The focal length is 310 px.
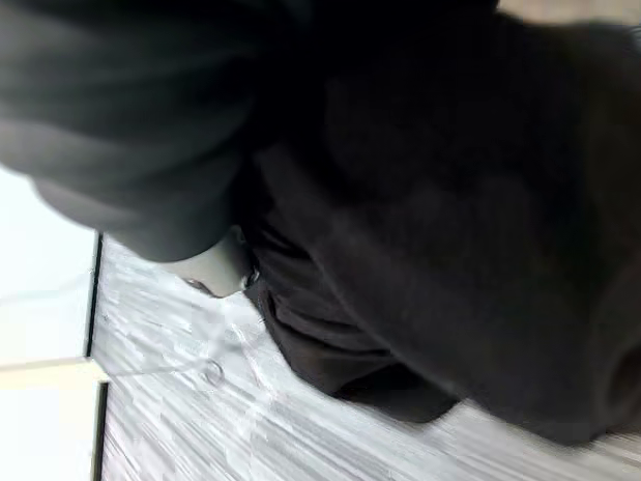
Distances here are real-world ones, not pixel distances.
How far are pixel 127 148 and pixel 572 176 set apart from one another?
8.1cm

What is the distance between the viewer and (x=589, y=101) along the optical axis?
0.061 m

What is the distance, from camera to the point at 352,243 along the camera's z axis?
0.064m

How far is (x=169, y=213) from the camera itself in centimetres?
6.3

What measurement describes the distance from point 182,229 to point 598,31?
10.7 cm

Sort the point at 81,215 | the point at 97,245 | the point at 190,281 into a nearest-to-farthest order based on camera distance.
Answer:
1. the point at 81,215
2. the point at 190,281
3. the point at 97,245

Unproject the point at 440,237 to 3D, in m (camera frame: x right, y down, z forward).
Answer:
(0.023, 0.000, 0.061)

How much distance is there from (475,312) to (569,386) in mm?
23

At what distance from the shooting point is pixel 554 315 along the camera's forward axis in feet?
0.196

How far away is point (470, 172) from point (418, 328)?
33 mm

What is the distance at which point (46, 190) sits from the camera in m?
0.057

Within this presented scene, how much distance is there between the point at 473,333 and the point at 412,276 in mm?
17

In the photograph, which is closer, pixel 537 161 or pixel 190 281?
pixel 537 161

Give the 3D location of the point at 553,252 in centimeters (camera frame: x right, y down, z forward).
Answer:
(4.5, 0.2, 6.1)

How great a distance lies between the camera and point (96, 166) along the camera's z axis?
0.167 feet

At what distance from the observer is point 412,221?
0.062 metres

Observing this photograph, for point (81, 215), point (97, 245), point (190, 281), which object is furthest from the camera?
point (97, 245)

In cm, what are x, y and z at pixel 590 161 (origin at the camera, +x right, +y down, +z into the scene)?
(5.3, -1.5, 6.2)

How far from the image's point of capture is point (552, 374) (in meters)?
0.060

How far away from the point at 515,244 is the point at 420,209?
0.063ft

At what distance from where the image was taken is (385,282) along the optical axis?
0.064m

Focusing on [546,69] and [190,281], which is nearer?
[546,69]

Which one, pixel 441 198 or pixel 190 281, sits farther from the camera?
pixel 190 281
